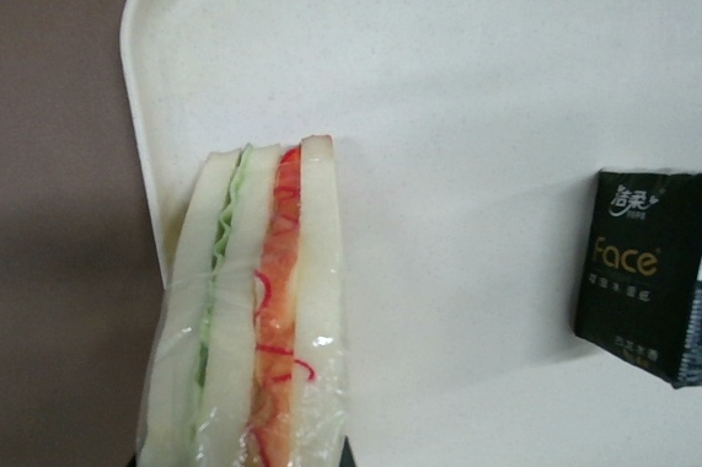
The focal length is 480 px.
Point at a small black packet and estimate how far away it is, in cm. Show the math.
Pixel: (643, 278)
Edge pixels: (637, 172), (637, 366)
Size in pixels = 366 − 172 = 194 px
Real size ≈ 7.7 cm
Depth = focal length × real size / size in pixels = 480 × 7.7 / 194 = 19.1 cm
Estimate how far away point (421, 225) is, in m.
0.202
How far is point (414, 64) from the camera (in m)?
0.189
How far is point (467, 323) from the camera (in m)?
0.215
